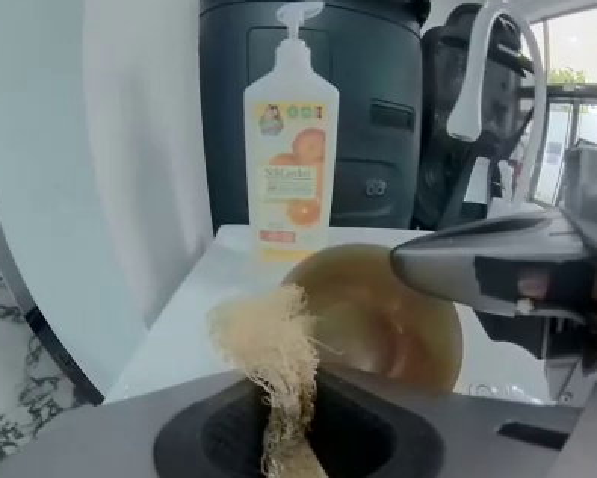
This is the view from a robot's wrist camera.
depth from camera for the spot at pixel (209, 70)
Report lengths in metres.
The camera is 0.358 m from the spot at pixel (209, 70).
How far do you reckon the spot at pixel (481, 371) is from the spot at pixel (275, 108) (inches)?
Somewhere around 12.7 in.
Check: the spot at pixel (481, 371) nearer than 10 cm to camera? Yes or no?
no
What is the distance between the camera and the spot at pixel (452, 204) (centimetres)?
I'd estimate 68.8 cm.
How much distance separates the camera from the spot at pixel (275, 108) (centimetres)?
The spot at pixel (275, 108) sits about 20.9 cm away.
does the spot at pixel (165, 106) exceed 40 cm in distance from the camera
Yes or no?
no
